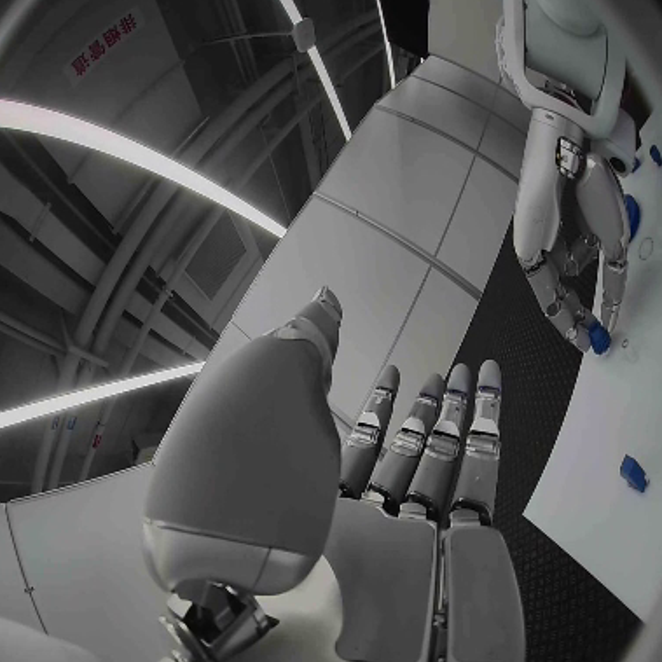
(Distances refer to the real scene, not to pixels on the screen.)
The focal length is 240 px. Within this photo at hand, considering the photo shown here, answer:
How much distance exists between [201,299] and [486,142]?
131.42 inches

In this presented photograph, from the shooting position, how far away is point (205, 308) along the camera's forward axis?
2.967 meters

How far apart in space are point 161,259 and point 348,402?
7.562 feet

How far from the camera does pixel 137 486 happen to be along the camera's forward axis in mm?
733

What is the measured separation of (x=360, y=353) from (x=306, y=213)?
30.47 inches

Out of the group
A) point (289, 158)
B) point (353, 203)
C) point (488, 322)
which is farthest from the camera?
point (289, 158)

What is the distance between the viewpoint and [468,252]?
3.970 ft

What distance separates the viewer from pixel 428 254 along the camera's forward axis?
1237 mm

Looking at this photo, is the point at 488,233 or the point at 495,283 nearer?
the point at 495,283

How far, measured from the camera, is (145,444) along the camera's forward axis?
198.0 centimetres

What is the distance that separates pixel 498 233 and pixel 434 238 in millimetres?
440

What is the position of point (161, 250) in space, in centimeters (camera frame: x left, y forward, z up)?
(174.7, 204.2, 71.4)

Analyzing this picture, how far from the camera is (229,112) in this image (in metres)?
1.869

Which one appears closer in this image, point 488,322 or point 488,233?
point 488,322

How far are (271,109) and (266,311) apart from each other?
87.86 inches

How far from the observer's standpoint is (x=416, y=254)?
1251mm

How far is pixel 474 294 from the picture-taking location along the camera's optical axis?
1.142 m

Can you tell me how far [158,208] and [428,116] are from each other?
7.455ft

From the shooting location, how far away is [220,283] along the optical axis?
302.1cm

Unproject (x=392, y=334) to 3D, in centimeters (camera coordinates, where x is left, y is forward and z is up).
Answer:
(-30.2, 115.2, -1.1)

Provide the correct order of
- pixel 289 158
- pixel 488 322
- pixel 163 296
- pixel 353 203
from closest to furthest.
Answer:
1. pixel 488 322
2. pixel 353 203
3. pixel 163 296
4. pixel 289 158

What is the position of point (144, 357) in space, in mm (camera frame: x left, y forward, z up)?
(2314, 2363, -215)
